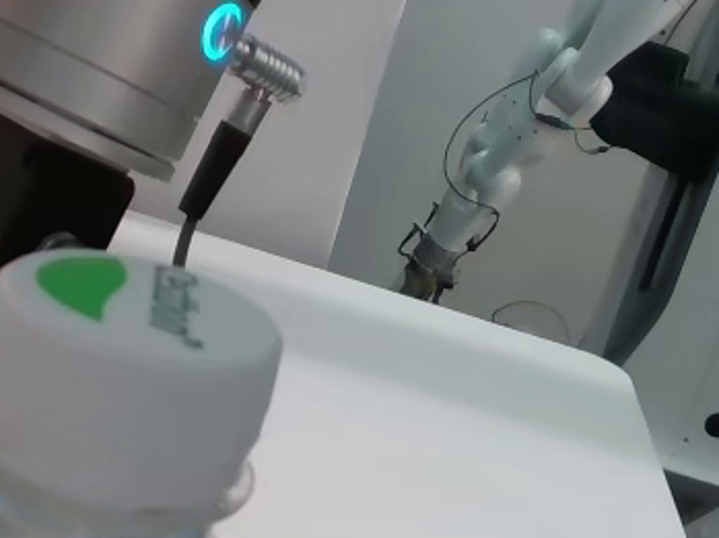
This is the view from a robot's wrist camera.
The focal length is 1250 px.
Point 534,225 is at a depth of 2.56 m.
Seen from the camera, point 219,493 lies at a depth of 0.14 m.
Point 534,225 and point 561,200 are 0.07 m apart.
